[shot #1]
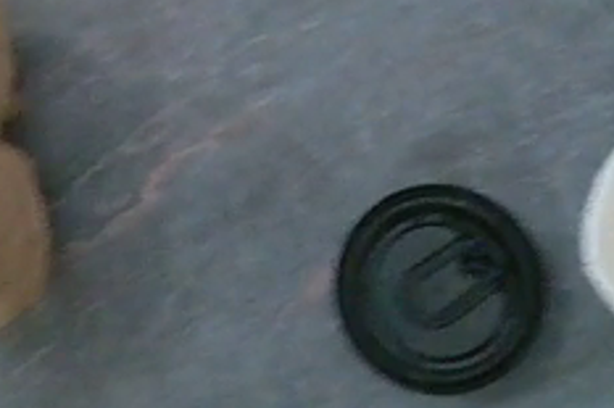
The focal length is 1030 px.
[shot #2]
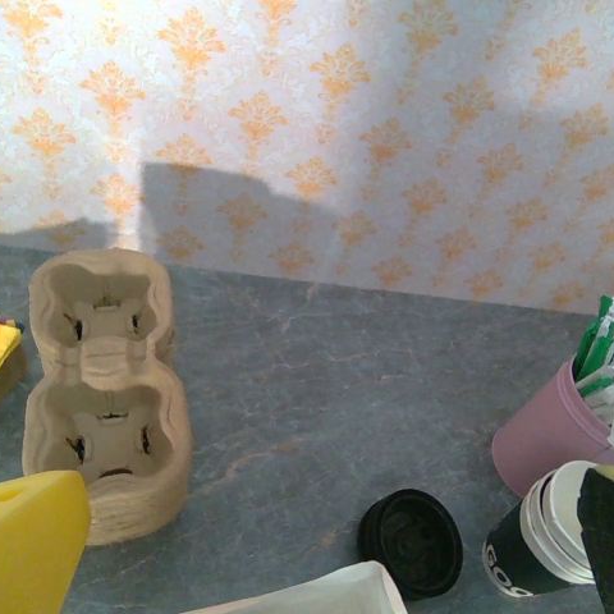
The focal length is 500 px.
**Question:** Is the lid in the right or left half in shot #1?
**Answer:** right

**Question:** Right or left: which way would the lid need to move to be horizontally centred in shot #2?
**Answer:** left

